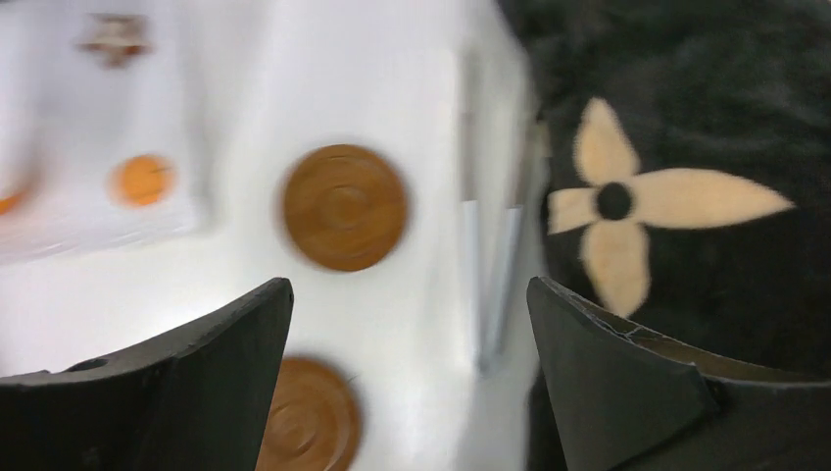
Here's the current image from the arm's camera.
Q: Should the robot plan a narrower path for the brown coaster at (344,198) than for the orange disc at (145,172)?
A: No
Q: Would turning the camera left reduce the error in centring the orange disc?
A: Yes
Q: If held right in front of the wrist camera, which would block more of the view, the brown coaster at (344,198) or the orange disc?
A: The brown coaster
